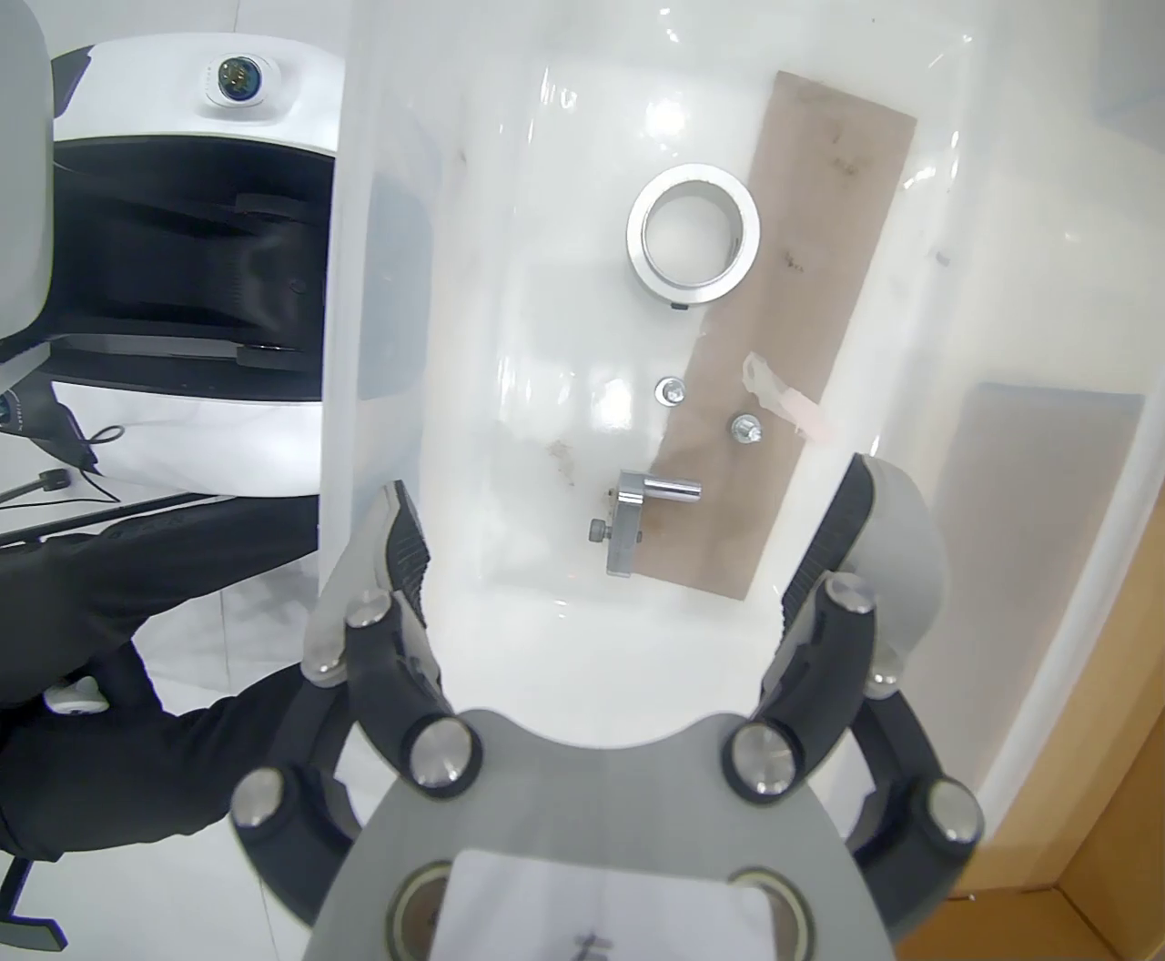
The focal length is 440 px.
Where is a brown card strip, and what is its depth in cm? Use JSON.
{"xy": [831, 151], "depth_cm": 16.8}
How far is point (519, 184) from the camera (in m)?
0.170
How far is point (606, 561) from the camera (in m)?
0.204
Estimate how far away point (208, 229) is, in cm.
52.3
